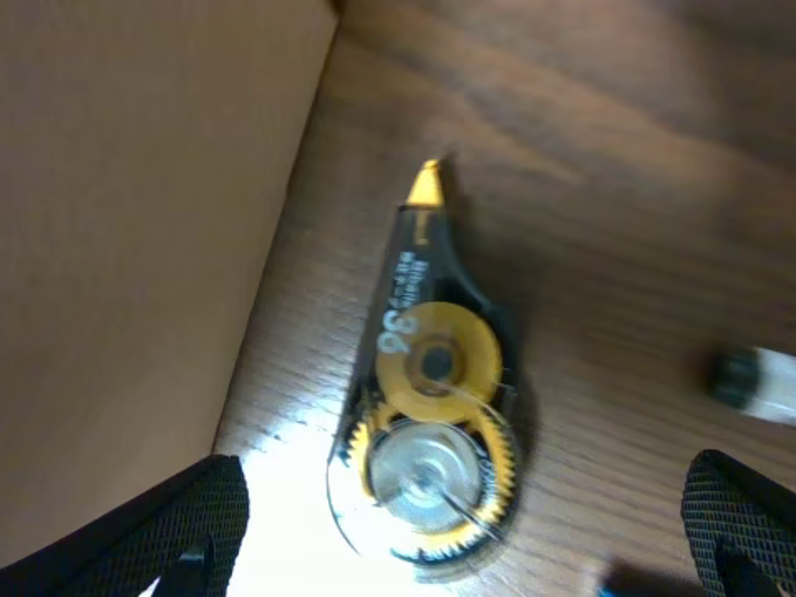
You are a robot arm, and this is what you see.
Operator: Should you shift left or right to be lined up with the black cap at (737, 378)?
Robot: Right
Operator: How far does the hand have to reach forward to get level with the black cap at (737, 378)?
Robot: Roughly 3.4 cm
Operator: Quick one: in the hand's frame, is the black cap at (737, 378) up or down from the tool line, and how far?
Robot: Up 0.2 cm
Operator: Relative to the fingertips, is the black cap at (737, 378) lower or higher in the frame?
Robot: Higher
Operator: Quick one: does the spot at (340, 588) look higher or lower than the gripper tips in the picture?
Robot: Lower
